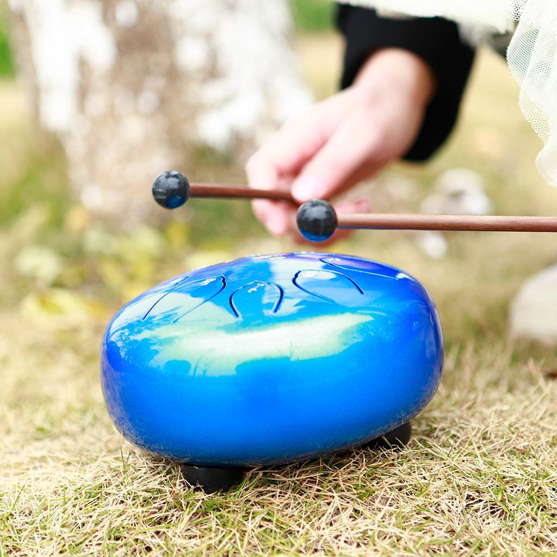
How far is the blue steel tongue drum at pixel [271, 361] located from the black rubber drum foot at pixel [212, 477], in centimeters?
6.3 cm
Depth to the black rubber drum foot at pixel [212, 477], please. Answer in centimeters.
44.9 cm
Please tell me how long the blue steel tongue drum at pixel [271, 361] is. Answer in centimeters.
14.8 cm
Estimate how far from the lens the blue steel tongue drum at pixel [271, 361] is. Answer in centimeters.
42.6 cm
